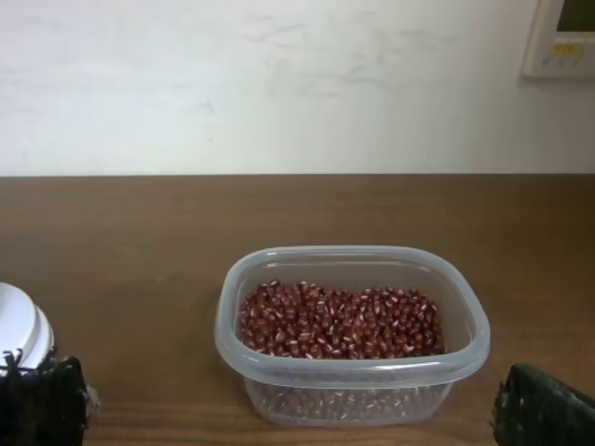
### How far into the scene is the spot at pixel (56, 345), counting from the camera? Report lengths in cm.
33.3cm

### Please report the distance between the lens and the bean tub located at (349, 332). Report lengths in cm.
28.0cm

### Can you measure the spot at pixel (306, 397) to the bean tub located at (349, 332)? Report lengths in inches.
2.1in

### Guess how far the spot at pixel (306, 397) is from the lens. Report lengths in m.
0.246m

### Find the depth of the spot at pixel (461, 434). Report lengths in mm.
270mm

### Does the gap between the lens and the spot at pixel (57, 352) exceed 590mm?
No

